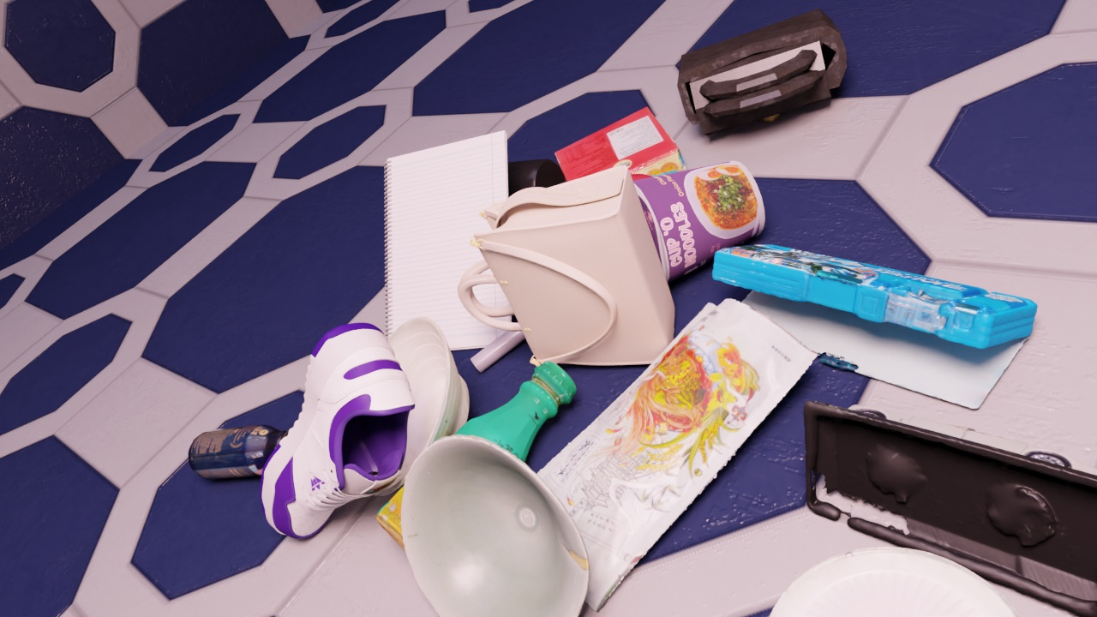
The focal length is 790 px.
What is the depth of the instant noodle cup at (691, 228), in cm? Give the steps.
Edge pixels: (651, 230), (760, 193)
True span ≈ 11.9 cm
Span in the image = sqrt((760 - 651)^2 + (230 - 193)^2) = 115 px
Depth = focal length * true span / span in the image = 790 * 11.9 / 115 = 81.7 cm
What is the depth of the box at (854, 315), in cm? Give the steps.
Edge pixels: (711, 273), (1022, 346)
True span ≈ 27.0 cm
Span in the image = sqrt((1022 - 711)^2 + (346 - 273)^2) = 319 px
Depth = focal length * true span / span in the image = 790 * 27.0 / 319 = 66.9 cm
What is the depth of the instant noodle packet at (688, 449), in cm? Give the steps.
Edge pixels: (812, 351), (587, 605)
True span ≈ 28.4 cm
Span in the image = sqrt((812 - 587)^2 + (605 - 351)^2) = 339 px
Depth = focal length * true span / span in the image = 790 * 28.4 / 339 = 66.2 cm
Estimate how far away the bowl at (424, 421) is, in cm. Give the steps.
Edge pixels: (411, 319), (399, 487)
True span ≈ 16.5 cm
Span in the image = sqrt((411 - 399)^2 + (487 - 319)^2) = 168 px
Depth = focal length * true span / span in the image = 790 * 16.5 / 168 = 77.6 cm
